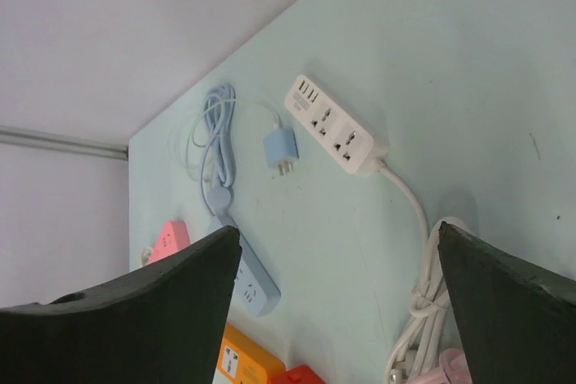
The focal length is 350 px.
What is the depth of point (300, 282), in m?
0.454
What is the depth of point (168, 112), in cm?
74.2
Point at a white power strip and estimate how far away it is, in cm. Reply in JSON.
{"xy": [352, 145], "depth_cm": 37.8}
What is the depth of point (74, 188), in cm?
82.4
